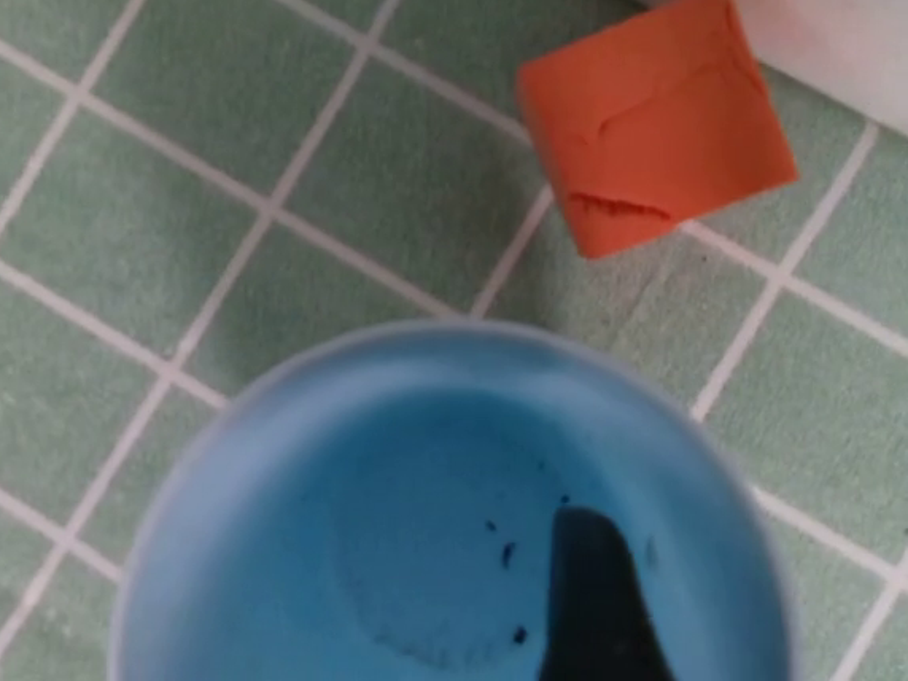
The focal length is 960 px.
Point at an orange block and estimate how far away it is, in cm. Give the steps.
Position in the image: (651, 120)
Opposite edges: (545, 167), (762, 80)
Span in pixels = sqrt((762 - 545)**2 + (167 - 80)**2) = 234 px
True span ~ 4.4 cm
Depth = focal length * true span / span in pixels = 960 * 4.4 / 234 = 18.1 cm
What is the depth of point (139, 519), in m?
0.221
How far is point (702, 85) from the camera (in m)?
0.188
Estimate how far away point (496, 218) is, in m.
0.223
